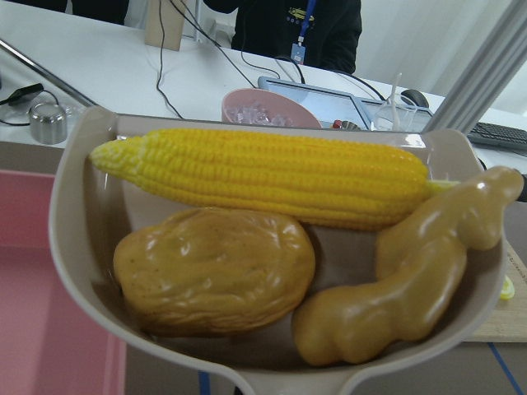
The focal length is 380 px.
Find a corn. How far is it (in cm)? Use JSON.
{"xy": [323, 181], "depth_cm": 17.4}
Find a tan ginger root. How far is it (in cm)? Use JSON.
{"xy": [347, 324], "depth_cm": 14.8}
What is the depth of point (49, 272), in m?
0.393
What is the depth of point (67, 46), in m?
0.903
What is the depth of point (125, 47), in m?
0.990
